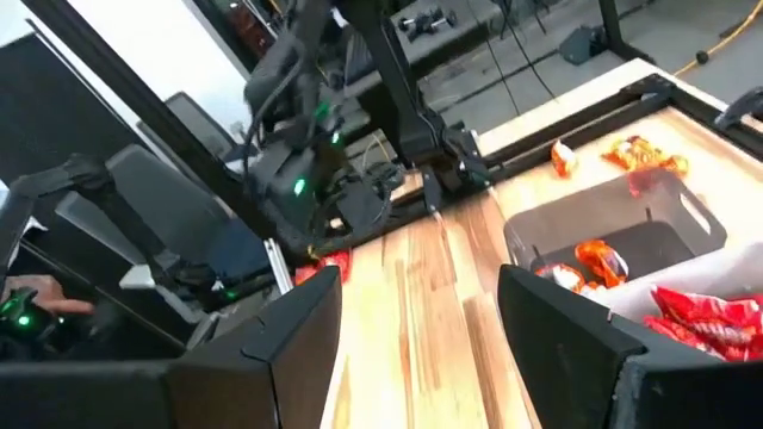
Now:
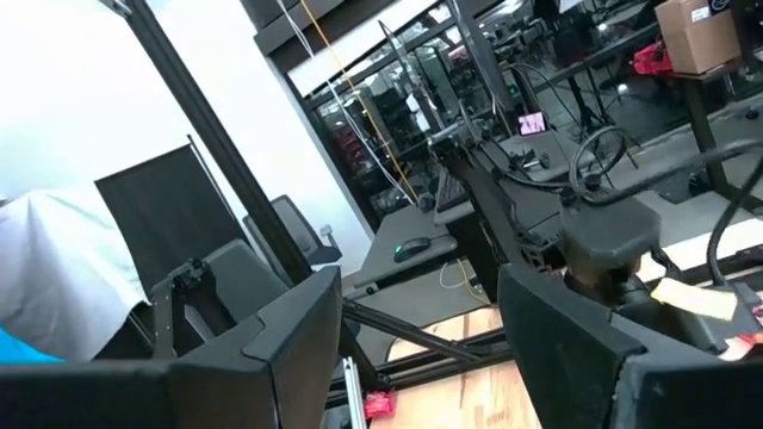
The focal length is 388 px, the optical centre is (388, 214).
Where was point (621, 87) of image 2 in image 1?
out of view
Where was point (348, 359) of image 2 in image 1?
[269, 240]
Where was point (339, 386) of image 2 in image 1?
[267, 269]
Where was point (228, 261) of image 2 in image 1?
[130, 167]
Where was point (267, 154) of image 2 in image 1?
[147, 43]
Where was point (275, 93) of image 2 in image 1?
out of view
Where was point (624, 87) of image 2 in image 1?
out of view
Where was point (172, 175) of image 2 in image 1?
[23, 75]
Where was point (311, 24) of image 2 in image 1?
out of view
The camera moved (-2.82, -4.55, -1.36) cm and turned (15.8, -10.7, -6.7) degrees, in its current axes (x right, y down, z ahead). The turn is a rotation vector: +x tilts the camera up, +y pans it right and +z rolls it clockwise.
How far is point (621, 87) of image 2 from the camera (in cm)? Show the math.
Same point in image 1: out of view, so can't triangulate
Depth: about 310.1 cm
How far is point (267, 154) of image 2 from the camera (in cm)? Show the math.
Same point in image 1: (147, 43)
Lens distortion: small
With the camera's turn undone = (147, 43) rotated by (-15.8, 10.7, 6.7) degrees = (264, 150)
Parallax in y = 150 - 154 = -4 px, too small to triangulate
Depth: about 335.3 cm
